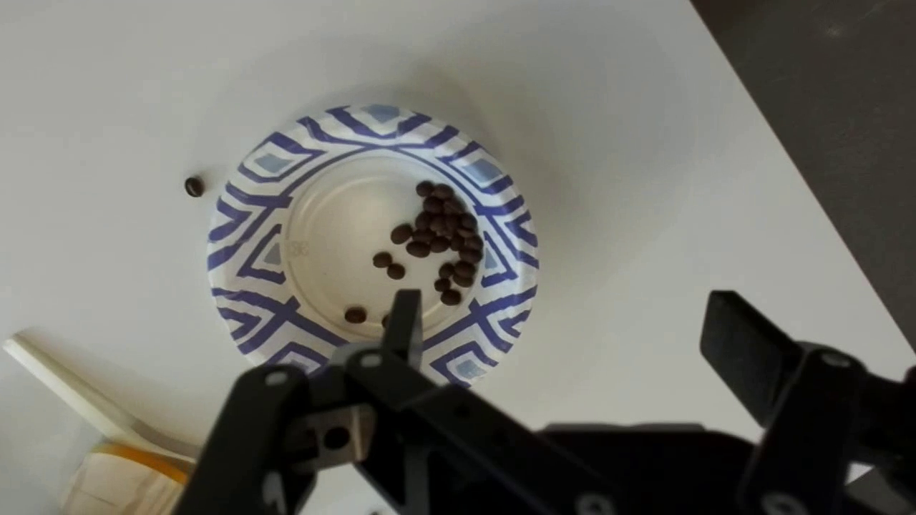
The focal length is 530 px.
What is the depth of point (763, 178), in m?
0.284
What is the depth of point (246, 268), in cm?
24.9
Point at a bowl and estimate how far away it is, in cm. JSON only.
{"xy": [330, 221], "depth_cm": 27.1}
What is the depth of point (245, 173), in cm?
22.4
